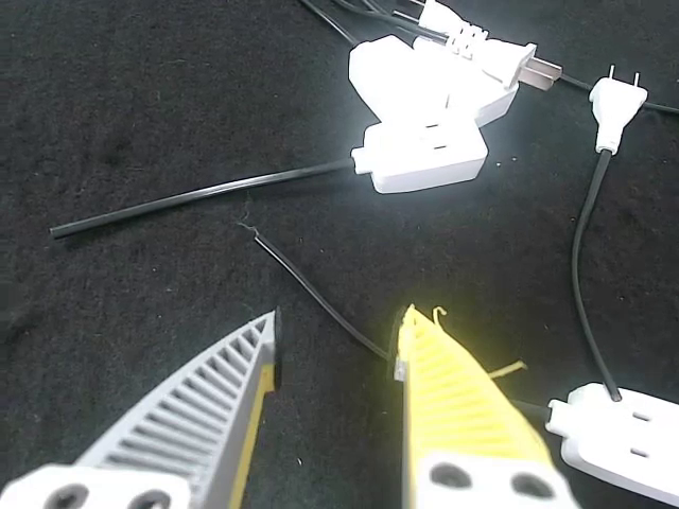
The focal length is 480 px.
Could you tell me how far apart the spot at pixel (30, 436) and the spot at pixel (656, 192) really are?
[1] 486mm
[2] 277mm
2

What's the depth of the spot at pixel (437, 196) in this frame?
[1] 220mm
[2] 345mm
1

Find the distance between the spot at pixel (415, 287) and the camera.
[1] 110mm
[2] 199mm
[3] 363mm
2

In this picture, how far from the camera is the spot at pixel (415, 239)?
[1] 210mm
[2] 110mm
1

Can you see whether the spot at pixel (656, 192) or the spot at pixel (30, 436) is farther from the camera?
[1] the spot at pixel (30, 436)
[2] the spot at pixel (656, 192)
2

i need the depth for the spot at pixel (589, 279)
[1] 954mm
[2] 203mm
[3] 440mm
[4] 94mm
2

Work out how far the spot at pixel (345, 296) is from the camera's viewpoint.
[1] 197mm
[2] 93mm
1

